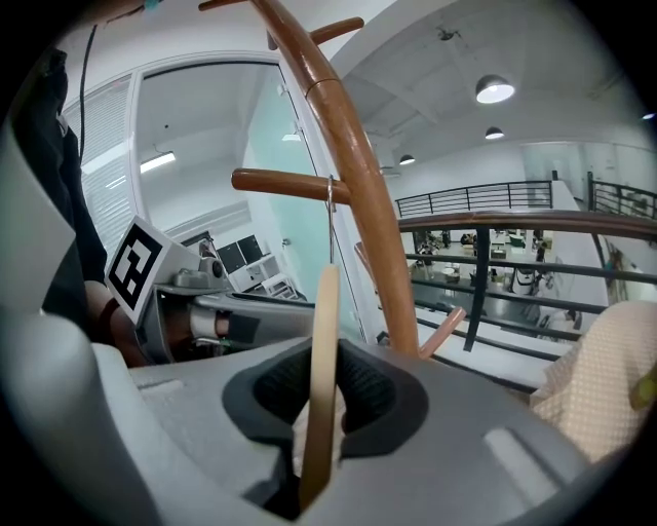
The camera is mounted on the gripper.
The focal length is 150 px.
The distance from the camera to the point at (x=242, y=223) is 324 cm.
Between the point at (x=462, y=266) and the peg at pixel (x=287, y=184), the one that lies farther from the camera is the point at (x=462, y=266).
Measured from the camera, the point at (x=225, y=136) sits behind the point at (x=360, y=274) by 112 cm.
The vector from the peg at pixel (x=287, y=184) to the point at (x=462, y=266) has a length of 815 cm.
